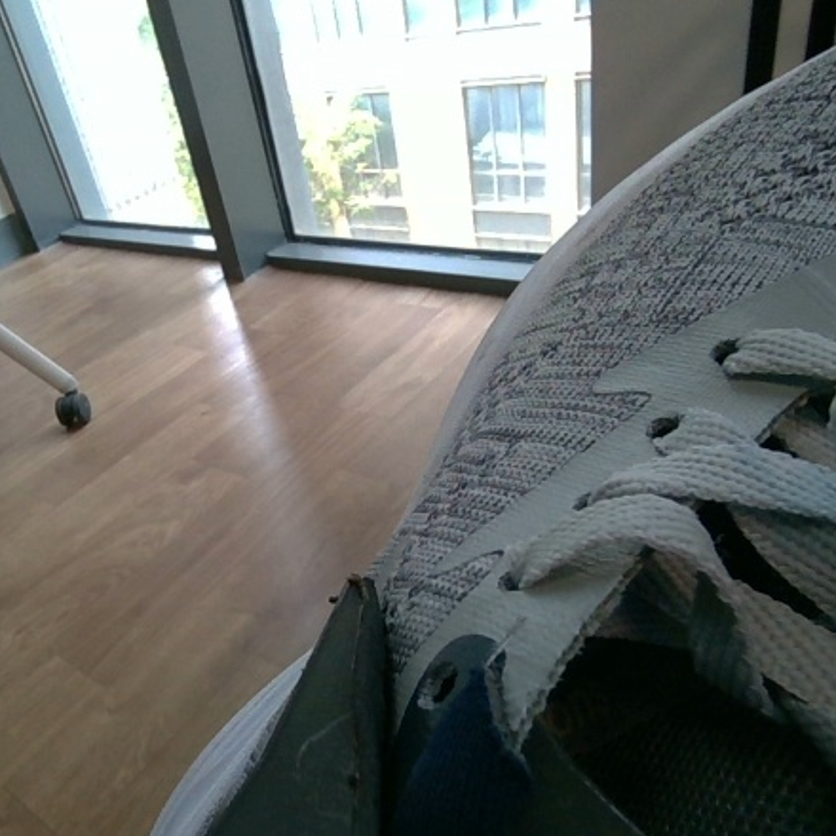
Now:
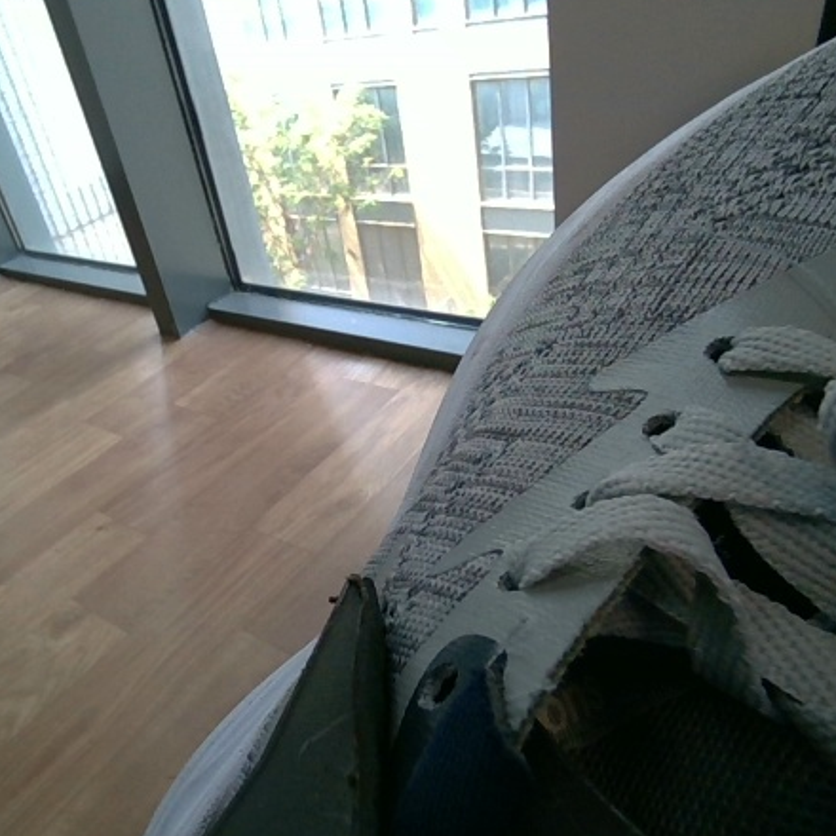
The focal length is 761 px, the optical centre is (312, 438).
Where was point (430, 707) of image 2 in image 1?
on the gripper
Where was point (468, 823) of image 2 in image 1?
on the gripper
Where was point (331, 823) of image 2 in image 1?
on the gripper
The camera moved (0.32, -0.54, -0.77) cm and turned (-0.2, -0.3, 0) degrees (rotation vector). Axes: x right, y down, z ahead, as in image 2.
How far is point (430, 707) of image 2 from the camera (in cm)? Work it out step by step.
Match in image 1: it moves with the camera, so can't triangulate
Depth by eye ~ 7.3 cm
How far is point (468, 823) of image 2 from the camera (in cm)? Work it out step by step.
Match in image 1: it moves with the camera, so can't triangulate
Depth by eye ~ 6.4 cm
